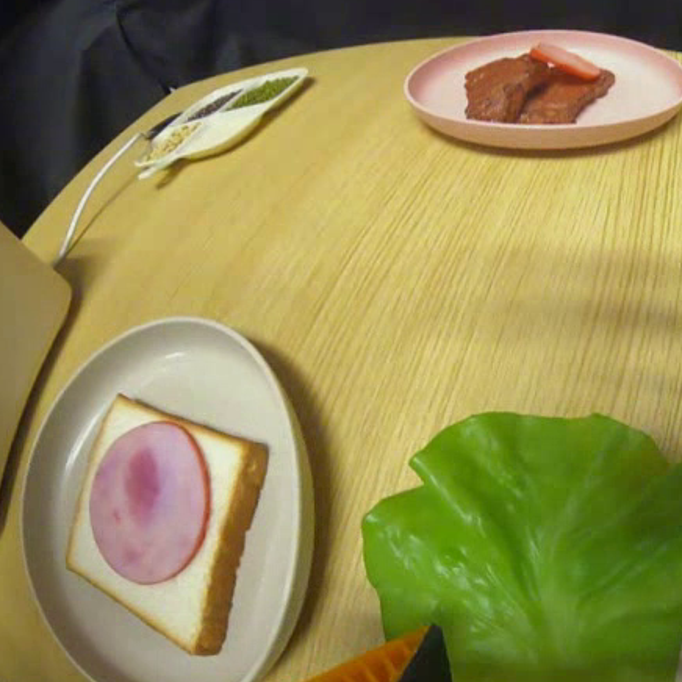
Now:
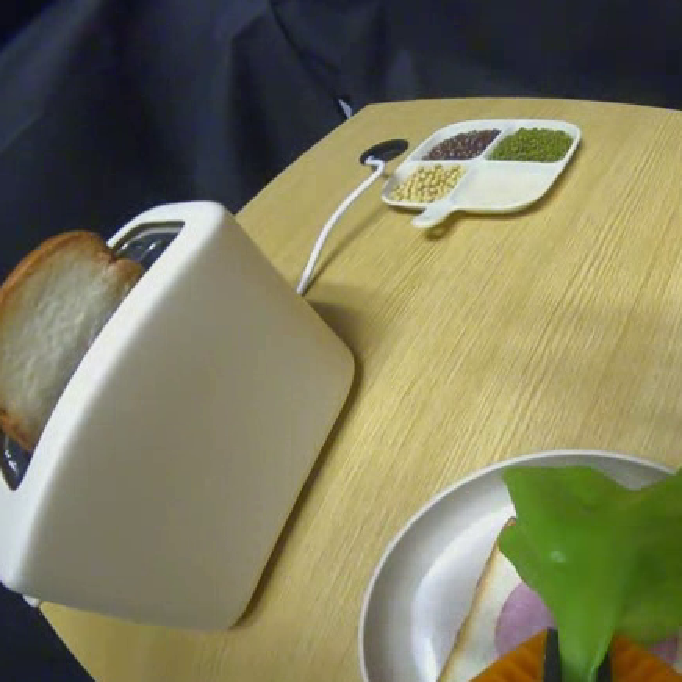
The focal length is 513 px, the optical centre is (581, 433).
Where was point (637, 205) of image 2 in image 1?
[326, 119]
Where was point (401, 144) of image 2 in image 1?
[178, 114]
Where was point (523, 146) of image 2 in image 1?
[256, 95]
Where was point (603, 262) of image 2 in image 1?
[271, 170]
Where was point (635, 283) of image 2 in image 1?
[289, 182]
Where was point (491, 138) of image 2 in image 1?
[237, 94]
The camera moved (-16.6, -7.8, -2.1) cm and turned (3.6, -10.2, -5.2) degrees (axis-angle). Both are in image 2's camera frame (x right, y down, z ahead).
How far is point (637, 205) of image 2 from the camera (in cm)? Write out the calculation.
Match in image 1: (326, 119)
Lens distortion: too large to triangulate
Depth: about 36.9 cm
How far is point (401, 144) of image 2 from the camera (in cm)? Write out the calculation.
Match in image 1: (178, 114)
Lens distortion: too large to triangulate
Depth: about 44.8 cm
